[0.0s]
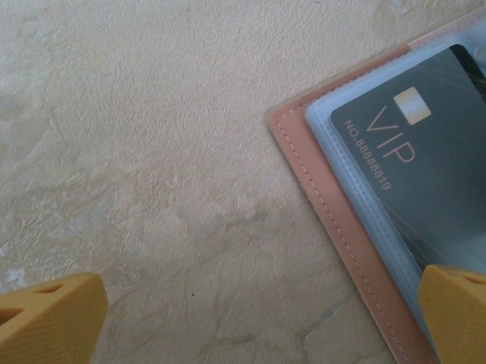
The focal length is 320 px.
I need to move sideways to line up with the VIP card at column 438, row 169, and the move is 58 mm to the right.
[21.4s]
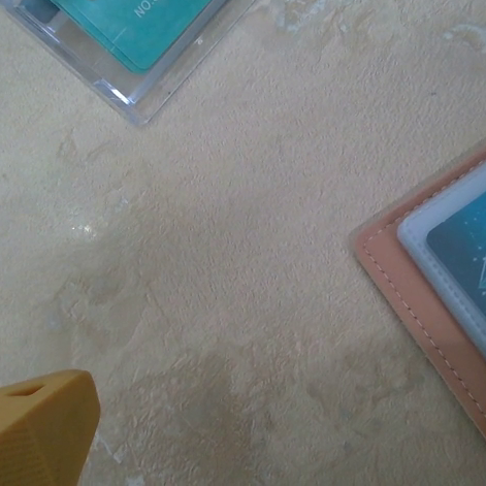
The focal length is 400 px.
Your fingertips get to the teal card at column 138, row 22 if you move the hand 50 mm to the left, 77 mm up and 77 mm forward.
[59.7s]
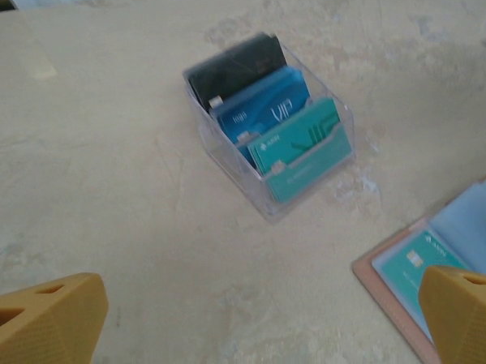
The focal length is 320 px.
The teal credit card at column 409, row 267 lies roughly 184 mm from the fingertips.
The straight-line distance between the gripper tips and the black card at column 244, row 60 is 212 mm.
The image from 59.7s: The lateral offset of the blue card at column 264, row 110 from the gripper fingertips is 5 mm to the right.
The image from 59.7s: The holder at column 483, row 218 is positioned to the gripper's right.
